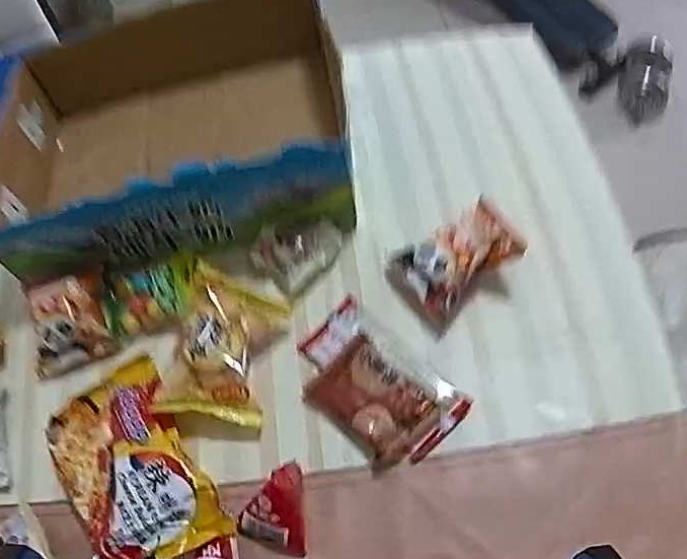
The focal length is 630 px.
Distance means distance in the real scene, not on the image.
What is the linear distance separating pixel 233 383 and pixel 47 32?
1.024 m

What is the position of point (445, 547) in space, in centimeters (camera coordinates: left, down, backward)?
(-7.5, 19.0, -41.7)

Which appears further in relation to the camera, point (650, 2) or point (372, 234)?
point (650, 2)

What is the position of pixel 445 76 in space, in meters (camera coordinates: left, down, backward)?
(-0.108, -0.216, -0.633)

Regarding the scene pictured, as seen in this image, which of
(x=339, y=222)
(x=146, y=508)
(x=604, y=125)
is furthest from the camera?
(x=604, y=125)

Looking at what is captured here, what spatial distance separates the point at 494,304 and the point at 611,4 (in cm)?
164.2

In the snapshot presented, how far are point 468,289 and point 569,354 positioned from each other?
10.0 centimetres

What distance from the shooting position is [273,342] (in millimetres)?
511

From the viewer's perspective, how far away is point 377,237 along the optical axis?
54.9cm

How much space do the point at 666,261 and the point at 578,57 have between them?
861 millimetres

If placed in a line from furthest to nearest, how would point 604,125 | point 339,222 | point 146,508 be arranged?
point 604,125 → point 339,222 → point 146,508

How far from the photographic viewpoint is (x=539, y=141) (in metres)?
0.585

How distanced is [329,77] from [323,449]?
387 millimetres

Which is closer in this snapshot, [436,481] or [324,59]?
[436,481]

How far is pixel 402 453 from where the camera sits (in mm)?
453

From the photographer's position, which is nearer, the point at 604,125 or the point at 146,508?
the point at 146,508

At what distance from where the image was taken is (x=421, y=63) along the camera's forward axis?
64.4 cm

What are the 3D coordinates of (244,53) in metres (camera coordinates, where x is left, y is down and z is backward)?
(0.105, -0.251, -0.654)

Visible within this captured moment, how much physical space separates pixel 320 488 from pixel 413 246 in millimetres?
221

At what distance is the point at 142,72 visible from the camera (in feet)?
2.137

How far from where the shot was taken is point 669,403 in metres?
0.449

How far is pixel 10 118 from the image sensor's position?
57.6 centimetres

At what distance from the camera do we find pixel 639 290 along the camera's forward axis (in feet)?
1.636
